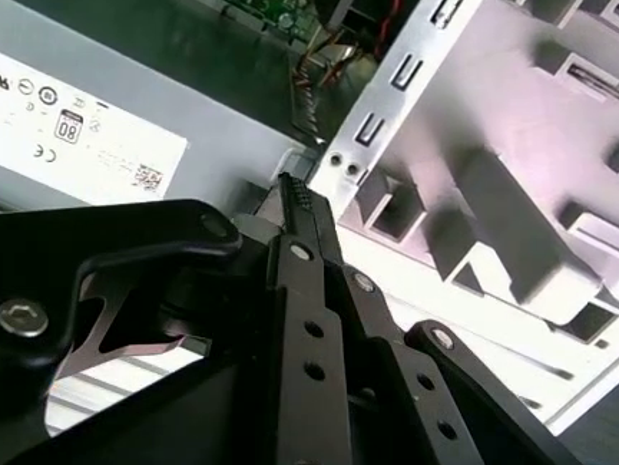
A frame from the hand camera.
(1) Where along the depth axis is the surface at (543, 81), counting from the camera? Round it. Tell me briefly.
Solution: 36 cm.
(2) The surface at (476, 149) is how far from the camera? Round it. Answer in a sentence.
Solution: That's 38 cm.
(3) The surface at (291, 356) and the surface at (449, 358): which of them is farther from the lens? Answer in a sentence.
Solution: The surface at (449, 358) is further.
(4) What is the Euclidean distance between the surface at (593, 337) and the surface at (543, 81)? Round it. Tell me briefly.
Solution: Somewhere around 18 cm.
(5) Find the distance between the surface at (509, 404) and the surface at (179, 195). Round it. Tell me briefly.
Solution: ~15 cm
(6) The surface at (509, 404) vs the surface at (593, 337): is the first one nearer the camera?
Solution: Yes.
